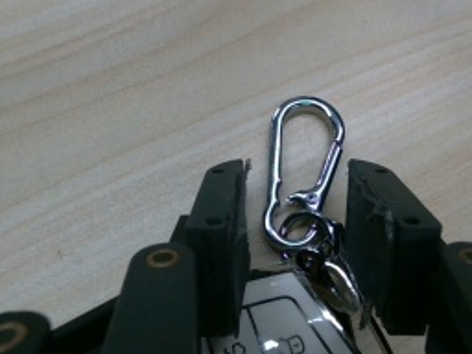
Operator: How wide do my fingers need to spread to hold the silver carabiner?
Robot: Roughly 1.8 cm.
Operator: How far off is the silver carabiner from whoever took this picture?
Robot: Roughly 11.2 cm.
